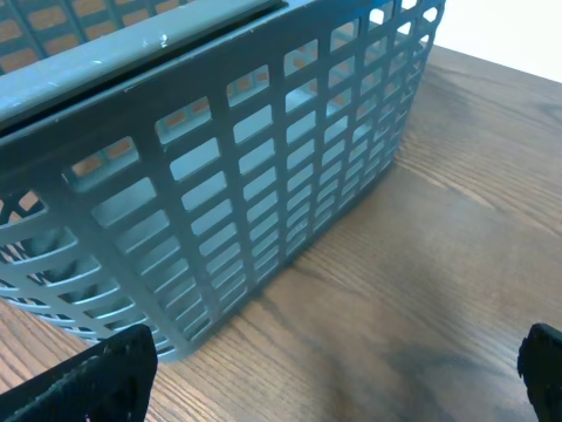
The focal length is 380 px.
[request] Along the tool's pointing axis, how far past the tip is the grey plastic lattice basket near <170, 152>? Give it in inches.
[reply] 3.4
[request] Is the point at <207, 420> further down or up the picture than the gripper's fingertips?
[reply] down
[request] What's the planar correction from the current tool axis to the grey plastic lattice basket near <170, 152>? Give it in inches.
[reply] left 2.8, then up 0.9
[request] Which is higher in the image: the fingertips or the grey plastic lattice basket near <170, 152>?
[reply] the grey plastic lattice basket near <170, 152>
